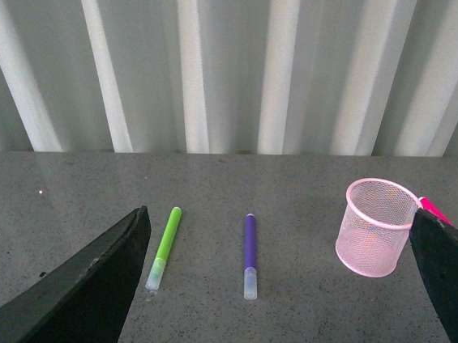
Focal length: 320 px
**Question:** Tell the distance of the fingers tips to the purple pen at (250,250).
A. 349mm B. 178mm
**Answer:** A

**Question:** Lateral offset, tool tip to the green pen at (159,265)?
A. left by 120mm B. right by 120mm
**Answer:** A

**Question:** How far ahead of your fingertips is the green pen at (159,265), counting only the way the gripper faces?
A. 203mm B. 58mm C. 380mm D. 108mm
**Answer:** A

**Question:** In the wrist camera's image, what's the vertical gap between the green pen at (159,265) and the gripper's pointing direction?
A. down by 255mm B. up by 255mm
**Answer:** A

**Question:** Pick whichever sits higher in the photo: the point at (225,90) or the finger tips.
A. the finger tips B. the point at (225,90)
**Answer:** B

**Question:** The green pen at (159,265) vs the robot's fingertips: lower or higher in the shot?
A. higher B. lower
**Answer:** B

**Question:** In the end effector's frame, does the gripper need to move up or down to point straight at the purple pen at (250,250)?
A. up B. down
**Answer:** B

